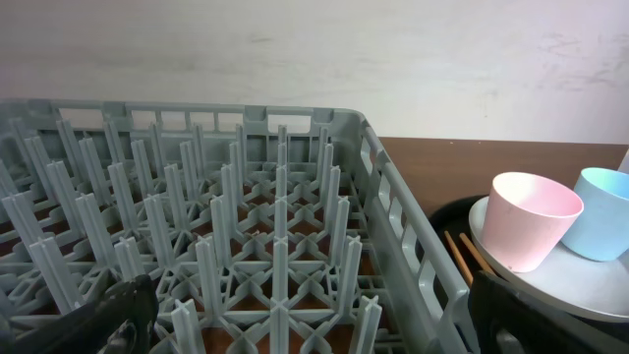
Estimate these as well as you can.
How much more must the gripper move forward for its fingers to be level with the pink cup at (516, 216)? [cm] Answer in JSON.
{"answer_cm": 17.7}
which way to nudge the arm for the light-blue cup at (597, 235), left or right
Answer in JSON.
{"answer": "right"}
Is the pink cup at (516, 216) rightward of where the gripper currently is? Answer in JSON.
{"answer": true}
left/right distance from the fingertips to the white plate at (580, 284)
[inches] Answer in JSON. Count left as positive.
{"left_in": -10.7}
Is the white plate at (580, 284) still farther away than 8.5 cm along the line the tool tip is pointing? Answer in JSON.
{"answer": true}
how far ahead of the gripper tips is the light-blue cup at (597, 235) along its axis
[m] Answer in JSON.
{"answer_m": 0.206}
